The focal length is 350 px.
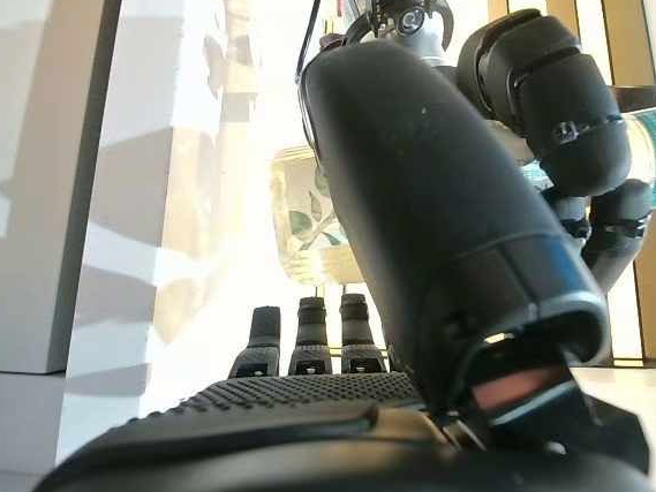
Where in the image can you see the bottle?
(306, 220)

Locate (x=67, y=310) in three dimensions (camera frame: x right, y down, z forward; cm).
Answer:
(-15.8, 3.9, 21.8)

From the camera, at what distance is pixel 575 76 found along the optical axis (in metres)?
0.09

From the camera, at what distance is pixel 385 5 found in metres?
0.20

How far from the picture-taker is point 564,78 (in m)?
0.09

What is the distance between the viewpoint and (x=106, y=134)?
21.2cm

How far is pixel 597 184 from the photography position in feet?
0.29

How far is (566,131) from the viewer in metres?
0.09

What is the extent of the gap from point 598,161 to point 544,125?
16 millimetres

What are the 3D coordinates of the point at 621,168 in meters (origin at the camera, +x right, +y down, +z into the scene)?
(0.074, -0.020, 0.088)

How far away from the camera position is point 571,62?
0.09m

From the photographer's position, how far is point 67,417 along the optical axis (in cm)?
19.9
